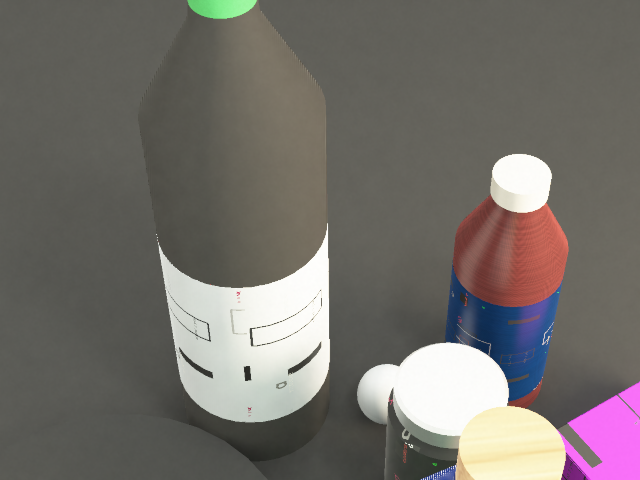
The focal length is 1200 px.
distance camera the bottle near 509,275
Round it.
Around 25 inches.

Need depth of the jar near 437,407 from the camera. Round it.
Around 23 inches.

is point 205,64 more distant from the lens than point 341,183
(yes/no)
No.

